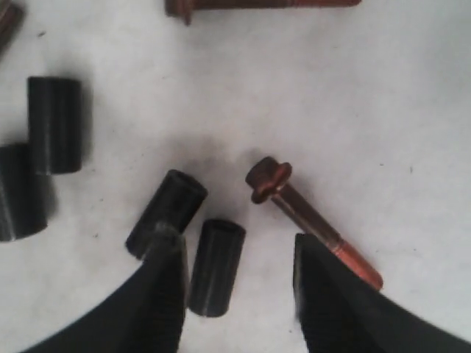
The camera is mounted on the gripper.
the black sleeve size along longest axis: 3.7 centimeters
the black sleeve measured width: 1.7 centimeters
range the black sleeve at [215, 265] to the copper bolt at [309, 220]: 4.1 centimeters
